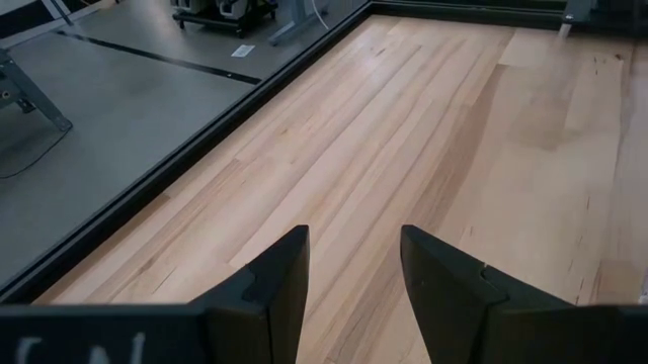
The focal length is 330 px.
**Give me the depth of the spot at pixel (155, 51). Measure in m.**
2.88 m

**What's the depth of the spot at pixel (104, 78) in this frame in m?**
2.65 m

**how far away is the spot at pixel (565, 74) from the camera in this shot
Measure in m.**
0.40 m

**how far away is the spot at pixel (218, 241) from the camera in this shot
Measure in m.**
0.30 m

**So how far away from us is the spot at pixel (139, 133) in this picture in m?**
2.02 m

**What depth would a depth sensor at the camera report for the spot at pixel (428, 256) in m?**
0.08 m

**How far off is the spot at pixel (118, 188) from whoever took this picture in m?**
1.69 m

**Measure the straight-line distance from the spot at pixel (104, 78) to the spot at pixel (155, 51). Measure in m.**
0.49 m

